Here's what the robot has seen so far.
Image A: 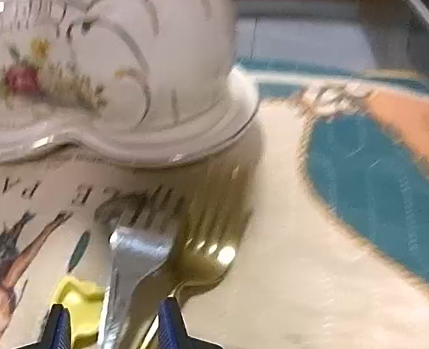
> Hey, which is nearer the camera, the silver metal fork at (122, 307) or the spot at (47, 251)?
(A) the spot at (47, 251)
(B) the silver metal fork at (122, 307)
B
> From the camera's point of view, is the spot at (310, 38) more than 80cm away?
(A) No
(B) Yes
B
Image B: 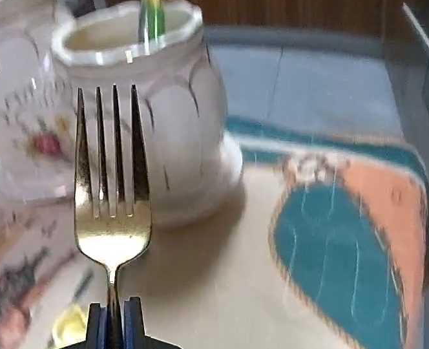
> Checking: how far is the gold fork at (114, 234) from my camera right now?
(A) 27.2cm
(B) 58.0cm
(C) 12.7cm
C
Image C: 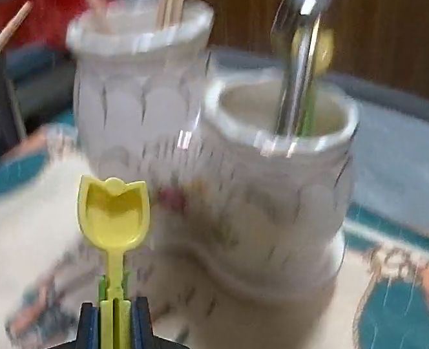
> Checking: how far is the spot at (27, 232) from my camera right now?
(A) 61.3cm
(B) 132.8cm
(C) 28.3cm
C
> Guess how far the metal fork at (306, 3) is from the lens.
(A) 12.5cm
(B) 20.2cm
B
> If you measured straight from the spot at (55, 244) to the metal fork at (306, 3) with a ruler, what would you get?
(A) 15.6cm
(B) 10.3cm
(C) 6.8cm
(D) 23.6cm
D
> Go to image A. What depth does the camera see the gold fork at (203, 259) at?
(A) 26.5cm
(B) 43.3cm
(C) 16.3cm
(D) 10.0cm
C
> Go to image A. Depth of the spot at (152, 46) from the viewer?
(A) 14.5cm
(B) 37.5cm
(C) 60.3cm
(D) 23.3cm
A
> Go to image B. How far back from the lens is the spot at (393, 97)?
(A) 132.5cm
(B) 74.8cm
A
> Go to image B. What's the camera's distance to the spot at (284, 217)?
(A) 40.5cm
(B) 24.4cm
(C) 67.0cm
B
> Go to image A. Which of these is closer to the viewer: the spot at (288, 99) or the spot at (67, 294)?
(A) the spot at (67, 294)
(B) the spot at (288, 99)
A
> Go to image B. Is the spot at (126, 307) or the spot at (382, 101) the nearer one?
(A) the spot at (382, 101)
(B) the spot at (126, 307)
B
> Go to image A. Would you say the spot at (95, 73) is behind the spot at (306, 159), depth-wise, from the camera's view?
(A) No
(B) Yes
A
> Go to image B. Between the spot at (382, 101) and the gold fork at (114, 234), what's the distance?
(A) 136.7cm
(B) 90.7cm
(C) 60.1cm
A
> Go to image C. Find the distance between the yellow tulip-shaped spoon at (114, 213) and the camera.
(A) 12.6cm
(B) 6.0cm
A
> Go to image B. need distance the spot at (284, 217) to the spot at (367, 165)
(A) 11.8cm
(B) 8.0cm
B
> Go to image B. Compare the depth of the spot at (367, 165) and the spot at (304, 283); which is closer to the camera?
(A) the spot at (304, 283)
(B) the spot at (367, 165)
A
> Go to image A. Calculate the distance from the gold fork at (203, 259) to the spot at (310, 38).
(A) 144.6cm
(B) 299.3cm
A
